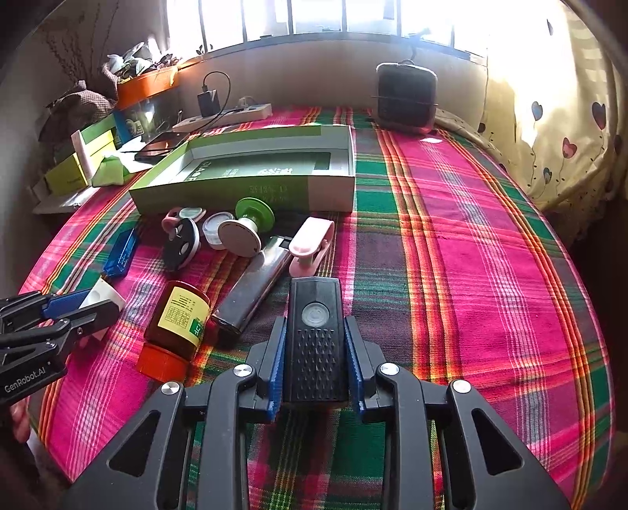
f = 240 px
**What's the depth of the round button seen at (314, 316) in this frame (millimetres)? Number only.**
110

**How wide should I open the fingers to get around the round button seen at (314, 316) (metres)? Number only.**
0.013

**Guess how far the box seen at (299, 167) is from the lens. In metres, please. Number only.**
0.263

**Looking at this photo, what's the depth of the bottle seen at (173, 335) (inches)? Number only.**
4.0

